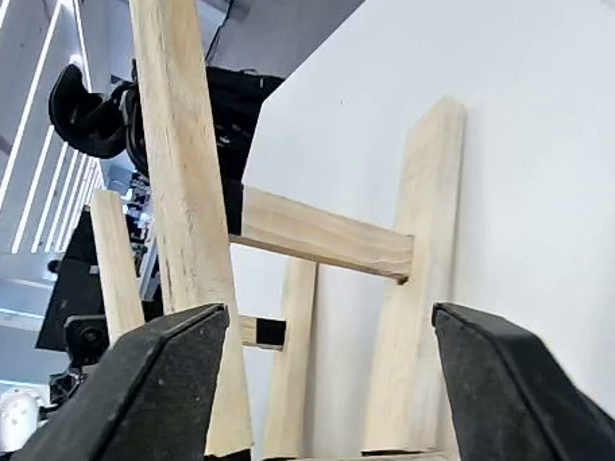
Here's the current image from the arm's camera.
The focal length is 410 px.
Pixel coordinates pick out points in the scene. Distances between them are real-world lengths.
straight-line distance point (189, 236) to point (354, 124)	0.311 m
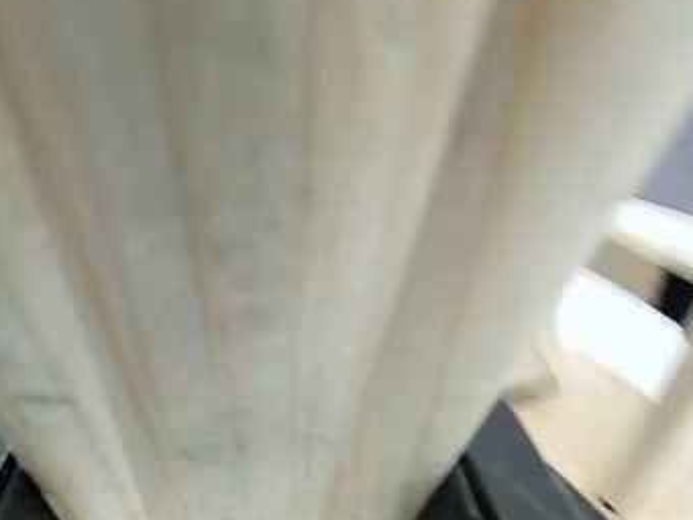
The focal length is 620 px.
straight-line distance point (76, 484) to point (151, 98)	0.042 m
